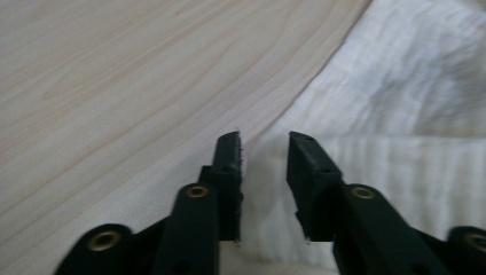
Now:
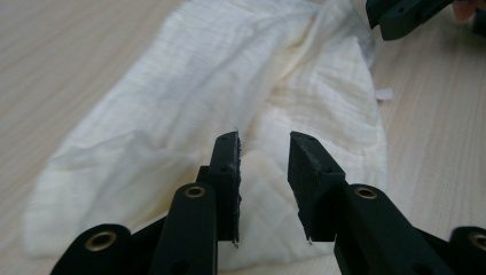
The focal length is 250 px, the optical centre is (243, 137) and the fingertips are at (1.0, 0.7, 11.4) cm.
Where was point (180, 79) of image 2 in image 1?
[397, 75]
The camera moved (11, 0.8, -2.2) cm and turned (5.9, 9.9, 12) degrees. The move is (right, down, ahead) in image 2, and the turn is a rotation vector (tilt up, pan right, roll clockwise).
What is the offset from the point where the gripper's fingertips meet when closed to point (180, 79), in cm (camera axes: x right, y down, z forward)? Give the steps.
In image 1: (397, 75)
Lens distortion: small
Corrected for the turn = (397, 75) rotated by (-5.9, -9.9, -12) degrees = (329, 82)
Parallax in x = 329 - 180 = 149 px
Pixels from centre = 329 - 243 = 86 px
Depth = (focal length × move right - pixels from centre × move ahead) / parallax = (250 × 11 - 86 × (-2.2)) / 149 = (2750 - (-189.2)) / 149 = 2939.2 / 149 = 19.7 cm
Right of the camera = (x - centre x) × depth / focal length = (180 - 243) × 19.7 / 250 = -5.0 cm
Down from the camera = (y - centre y) × depth / focal length = (79 - 137) × 19.7 / 250 = -4.6 cm
From the fingertips = (right, down, depth) - fingertips = (-5.0, -4.6, 19.7) - (1.0, 0.7, 11.4) = (-6.0, -5.3, 8.3) cm
Would the fingertips close on that exact spot? no
